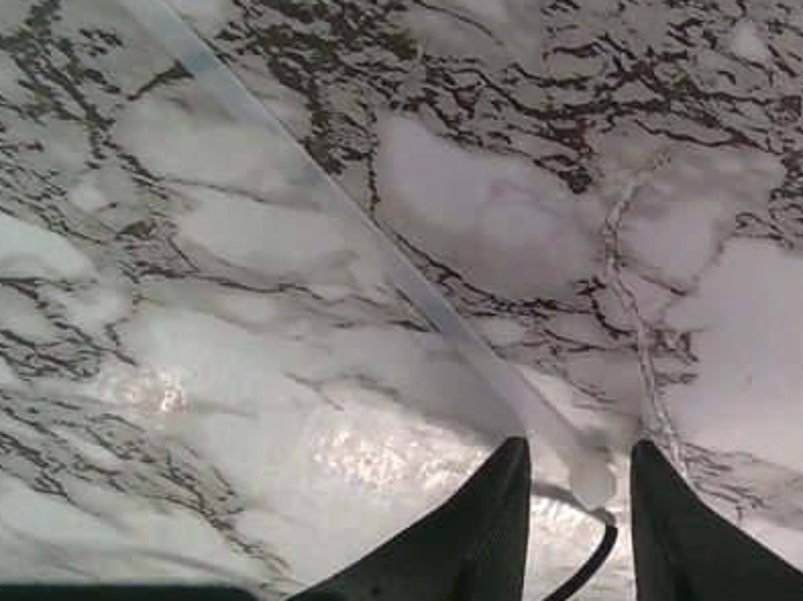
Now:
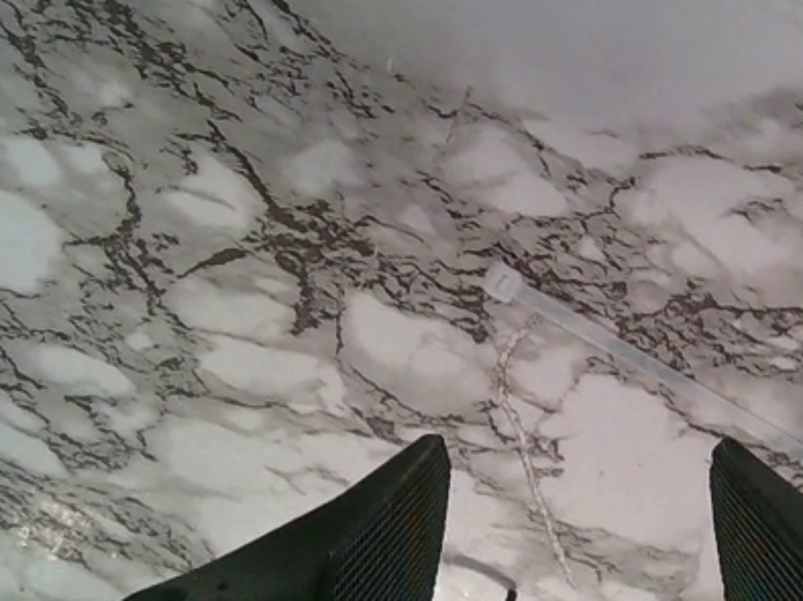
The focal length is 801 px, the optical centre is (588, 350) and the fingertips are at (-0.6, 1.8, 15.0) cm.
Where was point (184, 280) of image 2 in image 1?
[138, 103]
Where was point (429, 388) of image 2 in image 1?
[506, 260]
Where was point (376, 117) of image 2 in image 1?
out of view
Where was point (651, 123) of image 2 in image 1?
out of view
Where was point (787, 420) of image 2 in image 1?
out of view
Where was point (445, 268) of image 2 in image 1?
[526, 77]
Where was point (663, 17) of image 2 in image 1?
out of view
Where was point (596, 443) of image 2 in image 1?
[744, 337]
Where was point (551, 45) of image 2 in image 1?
out of view
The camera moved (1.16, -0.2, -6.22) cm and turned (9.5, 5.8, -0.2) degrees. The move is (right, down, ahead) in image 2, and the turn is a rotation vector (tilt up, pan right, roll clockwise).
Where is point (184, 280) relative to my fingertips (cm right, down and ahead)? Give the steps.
Same point in image 1: (138, 103)
Lens distortion: small
Without the rotation = (138, 103) rotated by (-9.5, -5.8, 0.2) degrees = (45, 230)
Disparity in x = 45 - 184 = -139 px
Pixels from centre = 45 - 588 = -543 px
Depth = (focal length · move right - pixels from centre · move ahead) / disparity = (801 · 1.16 - (-543) · (-6.22)) / (-139) = (929.16 - 3377.46) / (-139) = -2448.3 / (-139) = 17.6 cm
Right of the camera = (x - centre x) · depth / focal length = (184 - 588) · 17.6 / 801 = -8.9 cm
Down from the camera = (y - centre y) · depth / focal length = (280 - 350) · 17.6 / 801 = -1.5 cm
Offset = (right, down, depth) - fingertips = (-8.9, -1.5, 17.6) - (-0.6, 1.8, 15.0) = (-8.3, -3.3, 2.6) cm
Is that point where the fingertips would close? no
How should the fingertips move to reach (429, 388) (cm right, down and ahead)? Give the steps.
Same point in image 1: (506, 260)
Lens distortion: small
Without the rotation = (506, 260) rotated by (-9.5, -5.8, 0.2) degrees = (423, 393)
Disparity in x = 423 - 429 = -6 px, too small to triangulate
Depth ≈ 19.6 cm
Right of the camera = (x - centre x) · depth / focal length = (429 - 588) · 19.6 / 801 = -3.9 cm
Down from the camera = (y - centre y) · depth / focal length = (388 - 350) · 19.6 / 801 = 0.9 cm
Offset = (right, down, depth) - fingertips = (-3.9, 0.9, 19.6) - (-0.6, 1.8, 15.0) = (-3.3, -0.9, 4.6) cm
Is that point where the fingertips would close? no
